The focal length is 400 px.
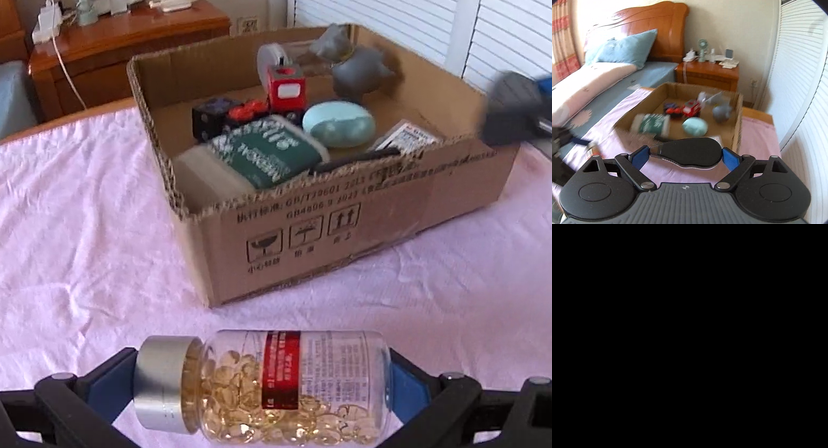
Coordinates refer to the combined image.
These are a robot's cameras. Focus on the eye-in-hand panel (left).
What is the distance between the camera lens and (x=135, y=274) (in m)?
0.242

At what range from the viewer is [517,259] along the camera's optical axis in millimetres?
258

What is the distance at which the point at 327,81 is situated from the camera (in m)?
0.409

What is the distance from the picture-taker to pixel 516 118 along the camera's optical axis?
135 mm

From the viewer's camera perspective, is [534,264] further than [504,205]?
No

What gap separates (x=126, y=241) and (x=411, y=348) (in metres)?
0.199

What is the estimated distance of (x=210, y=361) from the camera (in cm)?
13.1

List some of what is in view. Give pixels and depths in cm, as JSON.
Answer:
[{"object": "box", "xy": [317, 242], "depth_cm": 22.1}, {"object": "teal case", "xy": [339, 125], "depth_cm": 29.9}, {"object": "green-and-white canister", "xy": [264, 156], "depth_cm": 23.5}, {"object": "pink cloth", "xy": [66, 231], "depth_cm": 26.9}, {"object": "wooden nightstand", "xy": [136, 44], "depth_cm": 77.7}]

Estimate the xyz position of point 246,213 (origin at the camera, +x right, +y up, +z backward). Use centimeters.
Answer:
(-1.4, 0.5, -18.1)

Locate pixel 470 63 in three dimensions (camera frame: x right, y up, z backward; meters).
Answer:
(0.349, 0.295, -0.613)

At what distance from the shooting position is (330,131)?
29.8 cm

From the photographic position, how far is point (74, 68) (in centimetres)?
74.1

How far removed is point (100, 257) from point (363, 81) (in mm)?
270

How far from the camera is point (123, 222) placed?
276 millimetres

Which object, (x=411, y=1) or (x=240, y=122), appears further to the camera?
(x=411, y=1)

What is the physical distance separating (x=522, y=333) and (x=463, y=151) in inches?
4.80

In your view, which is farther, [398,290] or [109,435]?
[398,290]

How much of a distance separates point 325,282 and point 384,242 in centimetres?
4.8
